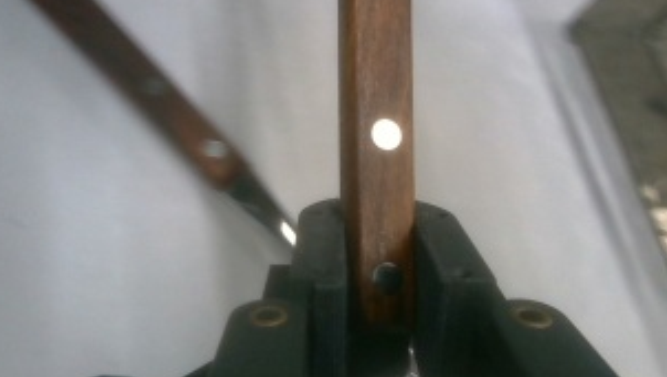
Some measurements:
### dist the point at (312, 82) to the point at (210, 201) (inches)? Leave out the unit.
2.4

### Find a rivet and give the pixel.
(387, 133)

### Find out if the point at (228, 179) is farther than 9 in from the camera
No.

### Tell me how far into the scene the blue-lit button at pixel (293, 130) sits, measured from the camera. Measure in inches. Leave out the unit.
Not in view.

